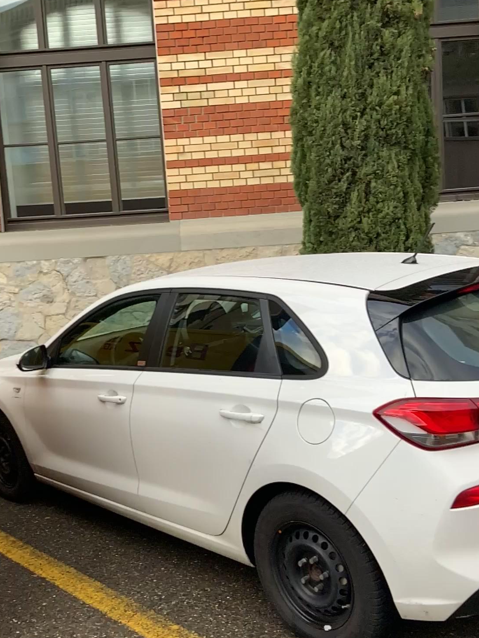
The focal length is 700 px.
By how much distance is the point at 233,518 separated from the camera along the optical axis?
296 cm

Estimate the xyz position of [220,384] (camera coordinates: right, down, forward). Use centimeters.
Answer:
(-8, 28, 300)

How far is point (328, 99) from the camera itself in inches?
191

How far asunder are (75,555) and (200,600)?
0.88 m

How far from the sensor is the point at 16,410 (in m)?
4.39

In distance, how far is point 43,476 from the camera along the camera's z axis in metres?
4.28

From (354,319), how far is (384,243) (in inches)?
93.7

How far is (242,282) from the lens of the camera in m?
3.09

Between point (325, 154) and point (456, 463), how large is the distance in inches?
120

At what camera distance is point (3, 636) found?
9.76 feet

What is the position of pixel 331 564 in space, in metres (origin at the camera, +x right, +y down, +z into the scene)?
(0.34, 0.91, 2.60)

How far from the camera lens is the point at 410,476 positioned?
92.6 inches

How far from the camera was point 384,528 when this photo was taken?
2.38m

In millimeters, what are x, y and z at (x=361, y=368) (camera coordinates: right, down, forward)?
(448, 181, 2570)

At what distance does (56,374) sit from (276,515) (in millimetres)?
1746

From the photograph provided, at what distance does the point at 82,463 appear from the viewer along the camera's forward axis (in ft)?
12.9

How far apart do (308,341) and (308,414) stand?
30cm

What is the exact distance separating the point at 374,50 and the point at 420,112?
53 cm
